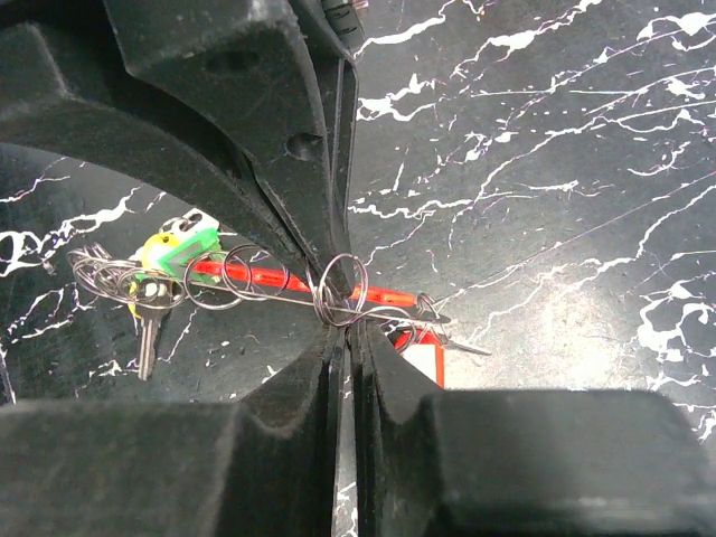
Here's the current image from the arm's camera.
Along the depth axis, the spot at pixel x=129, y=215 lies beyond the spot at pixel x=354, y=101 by 10.1 cm.
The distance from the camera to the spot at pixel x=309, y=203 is 11.4 cm.
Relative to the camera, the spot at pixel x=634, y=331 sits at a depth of 22.4 cm.
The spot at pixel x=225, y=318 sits 23.5 cm from the camera.
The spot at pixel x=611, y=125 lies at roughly 25.3 cm from the camera.
